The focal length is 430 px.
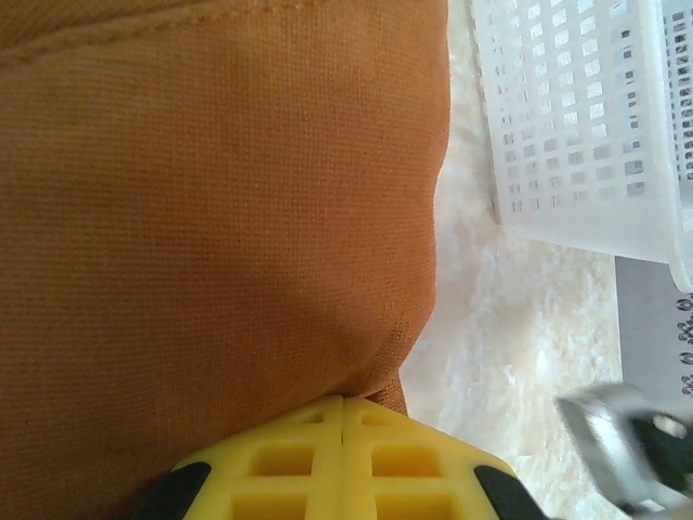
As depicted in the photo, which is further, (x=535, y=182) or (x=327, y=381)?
(x=535, y=182)

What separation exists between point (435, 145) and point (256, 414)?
6.1 cm

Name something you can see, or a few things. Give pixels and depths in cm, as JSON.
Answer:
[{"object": "cloth", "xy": [218, 217], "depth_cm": 6.2}]

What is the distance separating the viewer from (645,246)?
20.1 centimetres

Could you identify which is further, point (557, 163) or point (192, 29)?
point (557, 163)

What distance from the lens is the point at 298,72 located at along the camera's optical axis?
0.06 meters

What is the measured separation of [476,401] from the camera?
26.5 centimetres

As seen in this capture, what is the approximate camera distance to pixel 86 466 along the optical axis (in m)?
0.06

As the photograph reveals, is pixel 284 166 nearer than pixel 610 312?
Yes

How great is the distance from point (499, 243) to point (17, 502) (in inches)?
11.10

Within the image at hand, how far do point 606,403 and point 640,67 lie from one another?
0.473 feet

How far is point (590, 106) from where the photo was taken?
0.21 meters

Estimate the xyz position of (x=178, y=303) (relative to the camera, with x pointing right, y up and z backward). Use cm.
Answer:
(-2.4, -0.6, -6.3)

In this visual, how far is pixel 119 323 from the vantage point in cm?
5.9

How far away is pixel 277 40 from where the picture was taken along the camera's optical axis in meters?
0.06

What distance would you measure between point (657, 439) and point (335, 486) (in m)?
0.14

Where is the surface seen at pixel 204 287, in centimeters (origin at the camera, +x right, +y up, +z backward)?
(-2.0, -0.4, -6.4)

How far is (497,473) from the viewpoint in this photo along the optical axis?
0.06m
